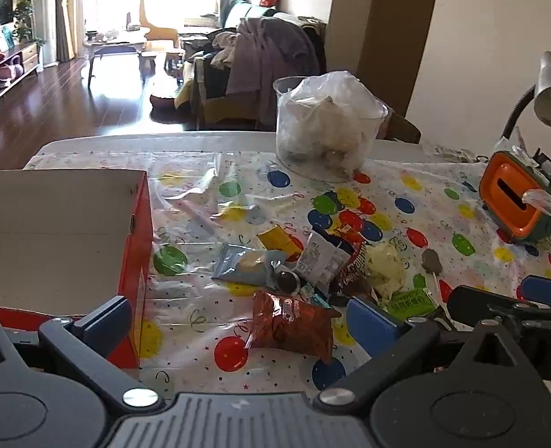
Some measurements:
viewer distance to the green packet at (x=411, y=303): 16 in
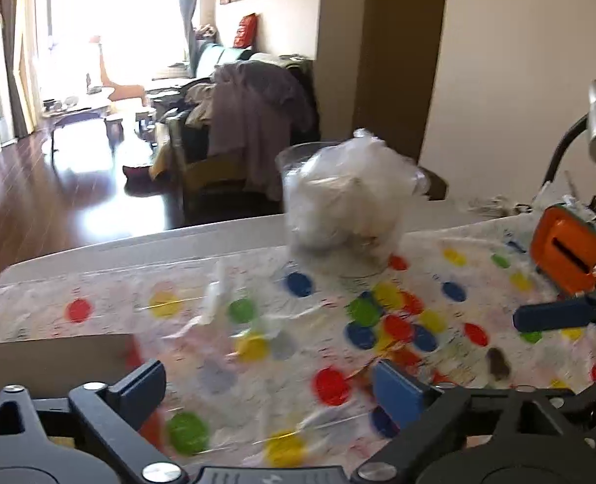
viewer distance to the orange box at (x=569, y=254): 21 in
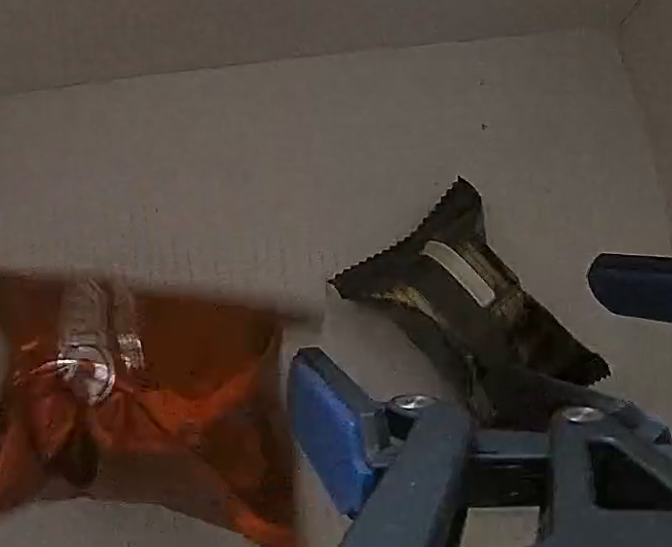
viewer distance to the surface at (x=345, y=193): 10 in
